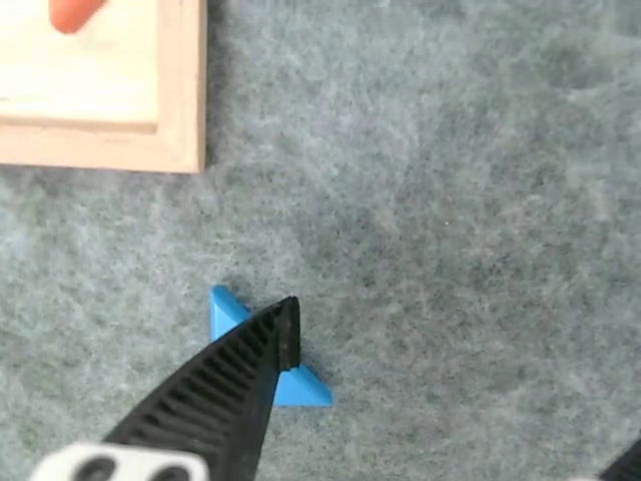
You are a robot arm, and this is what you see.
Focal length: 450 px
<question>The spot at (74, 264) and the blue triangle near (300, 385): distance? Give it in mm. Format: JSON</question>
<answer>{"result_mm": 77}</answer>
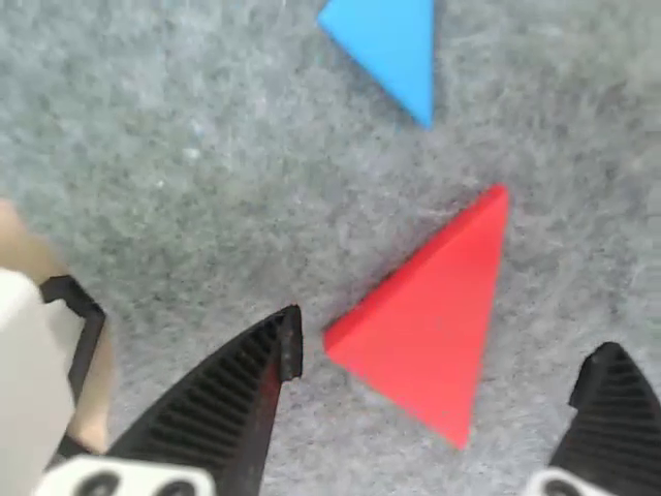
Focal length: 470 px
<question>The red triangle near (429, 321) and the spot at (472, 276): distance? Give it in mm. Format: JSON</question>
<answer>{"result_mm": 19}</answer>
